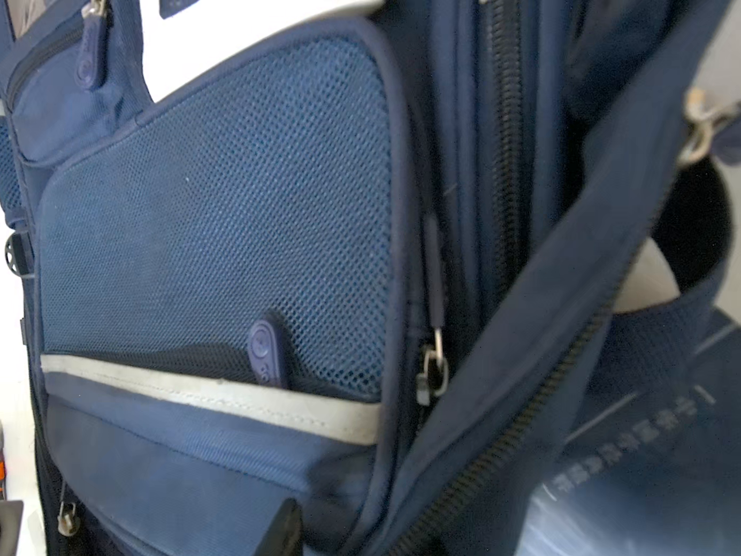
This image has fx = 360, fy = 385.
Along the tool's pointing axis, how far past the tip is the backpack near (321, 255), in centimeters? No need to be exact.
3
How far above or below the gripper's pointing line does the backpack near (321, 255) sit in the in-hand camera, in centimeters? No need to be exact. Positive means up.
6
